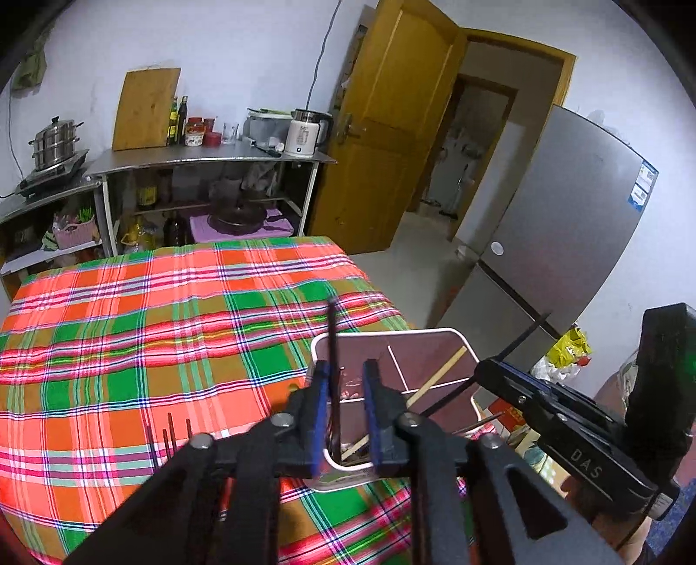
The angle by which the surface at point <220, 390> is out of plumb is 90 deg.
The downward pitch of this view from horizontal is 36 deg.
